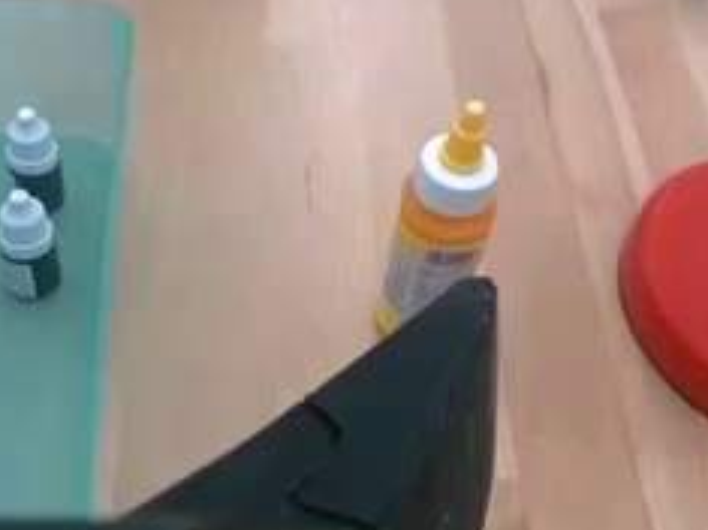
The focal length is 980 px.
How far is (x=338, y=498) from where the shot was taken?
6.4 cm

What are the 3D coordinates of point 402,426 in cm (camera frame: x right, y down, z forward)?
(0.4, 1.2, 7.3)

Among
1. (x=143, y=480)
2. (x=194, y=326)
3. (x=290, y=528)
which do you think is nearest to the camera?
(x=290, y=528)

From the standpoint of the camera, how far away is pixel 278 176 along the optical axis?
452 millimetres

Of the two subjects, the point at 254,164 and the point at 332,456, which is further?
the point at 254,164

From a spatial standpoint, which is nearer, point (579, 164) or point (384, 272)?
point (384, 272)

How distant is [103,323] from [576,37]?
304 millimetres

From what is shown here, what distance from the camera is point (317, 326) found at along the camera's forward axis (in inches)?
15.87

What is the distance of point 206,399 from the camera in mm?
379

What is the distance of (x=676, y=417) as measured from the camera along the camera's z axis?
39.2 centimetres

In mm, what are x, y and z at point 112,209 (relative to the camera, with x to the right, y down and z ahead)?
(-95, -24, 424)

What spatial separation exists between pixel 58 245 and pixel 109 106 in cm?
6.3

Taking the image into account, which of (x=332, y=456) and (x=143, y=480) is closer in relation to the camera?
(x=332, y=456)

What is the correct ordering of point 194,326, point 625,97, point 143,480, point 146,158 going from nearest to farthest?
point 143,480
point 194,326
point 146,158
point 625,97

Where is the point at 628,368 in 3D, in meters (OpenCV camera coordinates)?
(0.115, 0.044, 0.405)

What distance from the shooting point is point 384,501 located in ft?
0.214

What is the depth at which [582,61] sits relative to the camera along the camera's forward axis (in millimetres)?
529

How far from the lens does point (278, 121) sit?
18.58 inches

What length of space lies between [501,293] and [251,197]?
11.7cm

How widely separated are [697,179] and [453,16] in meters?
0.174

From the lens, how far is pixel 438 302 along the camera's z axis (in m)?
0.099

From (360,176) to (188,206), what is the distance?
0.252ft

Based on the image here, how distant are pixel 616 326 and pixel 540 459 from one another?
0.076 metres
